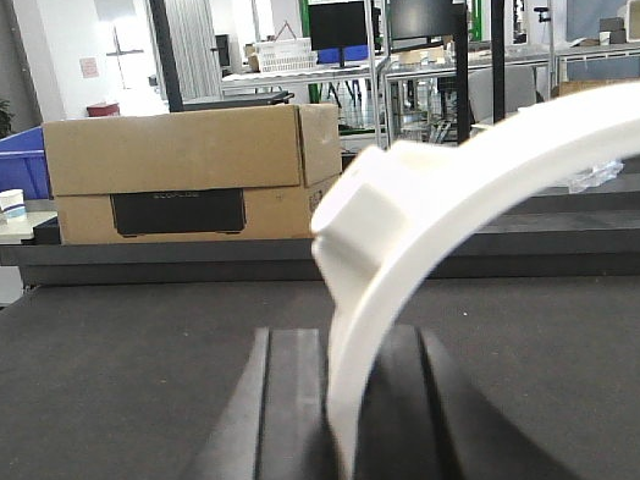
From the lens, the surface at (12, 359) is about 0.89 m away.
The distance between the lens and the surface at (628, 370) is 0.68 m.
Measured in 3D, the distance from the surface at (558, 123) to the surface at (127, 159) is 1.02 m.
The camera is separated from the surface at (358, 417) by 0.08 m.
